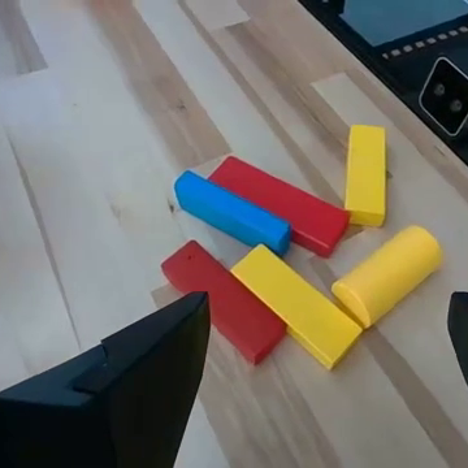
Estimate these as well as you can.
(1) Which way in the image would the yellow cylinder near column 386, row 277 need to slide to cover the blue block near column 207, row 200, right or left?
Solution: left
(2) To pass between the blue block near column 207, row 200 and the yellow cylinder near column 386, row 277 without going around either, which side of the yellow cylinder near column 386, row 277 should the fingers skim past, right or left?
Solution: left
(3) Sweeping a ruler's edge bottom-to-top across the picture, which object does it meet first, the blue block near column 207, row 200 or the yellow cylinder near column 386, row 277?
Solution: the yellow cylinder
